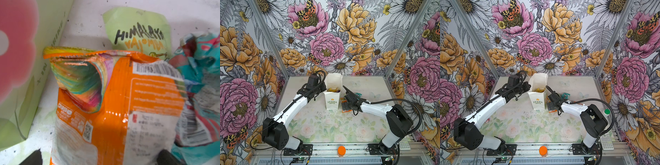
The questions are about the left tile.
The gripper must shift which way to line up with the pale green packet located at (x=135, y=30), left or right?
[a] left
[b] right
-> [b]
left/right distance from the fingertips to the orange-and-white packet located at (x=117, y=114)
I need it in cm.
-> right 1.2 cm
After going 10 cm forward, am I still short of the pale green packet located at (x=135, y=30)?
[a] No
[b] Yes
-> [a]
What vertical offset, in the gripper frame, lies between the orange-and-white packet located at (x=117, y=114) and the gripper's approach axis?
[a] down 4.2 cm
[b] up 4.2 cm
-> [b]
